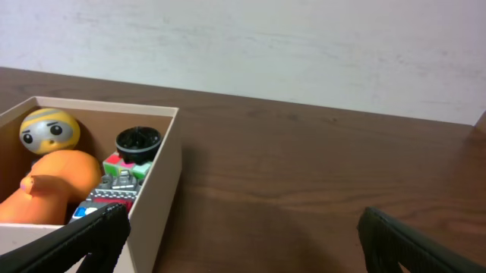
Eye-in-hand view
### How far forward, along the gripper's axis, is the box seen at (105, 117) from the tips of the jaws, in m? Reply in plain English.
The forward distance from the fingertips along the tool axis to the box seen at (105, 117) is 0.218 meters.

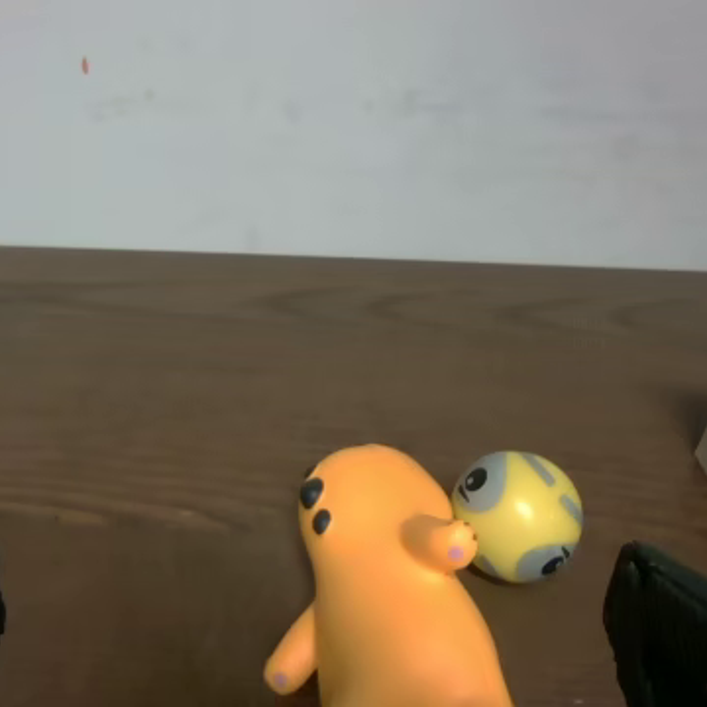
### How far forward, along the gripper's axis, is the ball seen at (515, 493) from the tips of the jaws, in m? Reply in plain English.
The forward distance from the fingertips along the tool axis to the ball seen at (515, 493) is 0.148 meters.

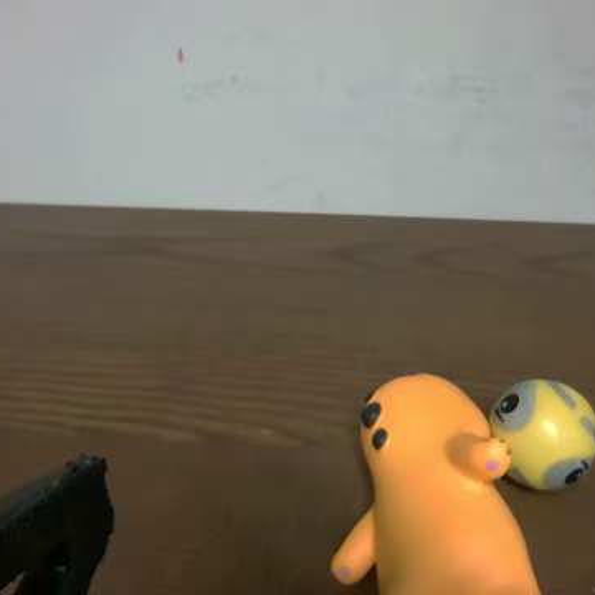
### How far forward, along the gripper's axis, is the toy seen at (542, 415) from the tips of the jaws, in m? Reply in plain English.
The forward distance from the fingertips along the tool axis to the toy seen at (542, 415) is 0.155 meters.

